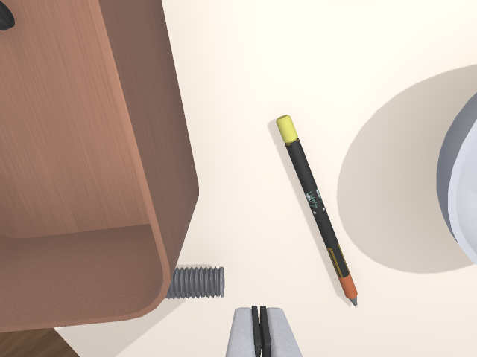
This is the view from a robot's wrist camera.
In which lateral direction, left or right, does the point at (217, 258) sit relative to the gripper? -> left
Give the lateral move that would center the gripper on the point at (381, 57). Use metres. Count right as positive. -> +0.055
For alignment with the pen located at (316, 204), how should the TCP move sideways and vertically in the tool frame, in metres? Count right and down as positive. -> (+0.032, -0.026)
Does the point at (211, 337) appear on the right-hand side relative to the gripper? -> nope
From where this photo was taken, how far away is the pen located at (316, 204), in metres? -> 0.152
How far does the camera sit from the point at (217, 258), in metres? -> 0.173
